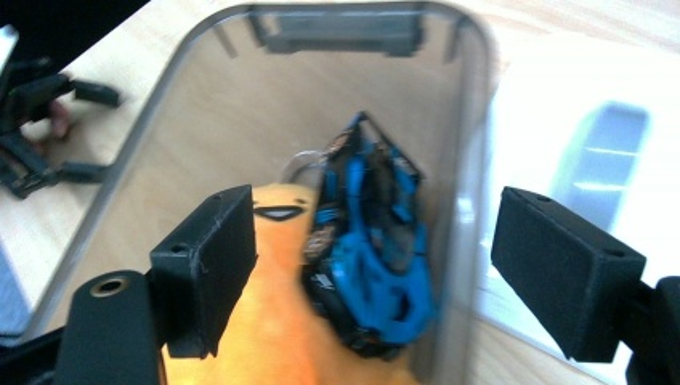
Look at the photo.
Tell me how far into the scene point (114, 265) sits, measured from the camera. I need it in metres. 0.292m.
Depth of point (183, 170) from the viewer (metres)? 0.319m.
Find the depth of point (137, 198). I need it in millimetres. 317mm.
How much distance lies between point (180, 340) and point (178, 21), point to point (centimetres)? 44.7cm.
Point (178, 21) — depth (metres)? 0.414m.
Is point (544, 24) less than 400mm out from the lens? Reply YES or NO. YES.
